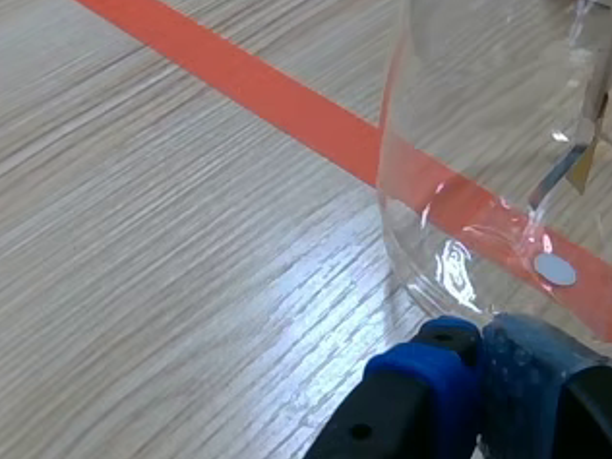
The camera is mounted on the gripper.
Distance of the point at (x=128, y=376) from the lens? ~0.187 m
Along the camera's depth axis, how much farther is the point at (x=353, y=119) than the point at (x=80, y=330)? ~0.045 m
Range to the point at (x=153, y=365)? ~0.188 m
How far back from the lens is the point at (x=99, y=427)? ~0.178 m
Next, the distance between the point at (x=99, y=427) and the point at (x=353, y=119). ~0.120 m
